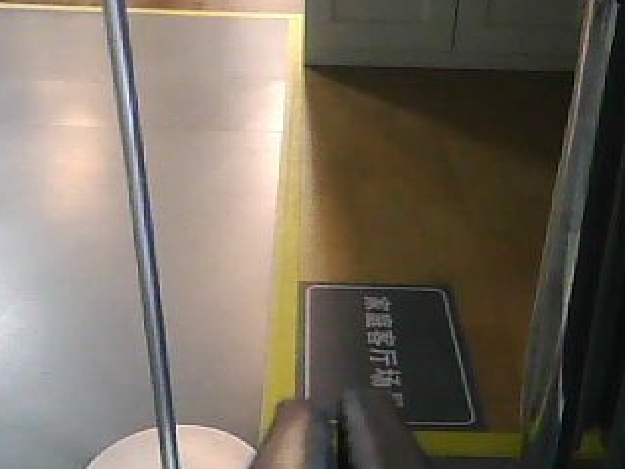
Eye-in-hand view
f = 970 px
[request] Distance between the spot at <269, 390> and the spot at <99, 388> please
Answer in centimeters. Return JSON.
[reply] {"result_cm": 29}
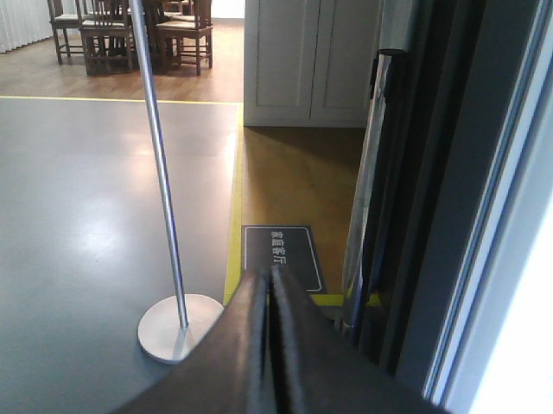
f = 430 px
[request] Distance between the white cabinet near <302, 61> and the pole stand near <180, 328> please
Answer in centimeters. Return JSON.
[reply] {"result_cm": 207}
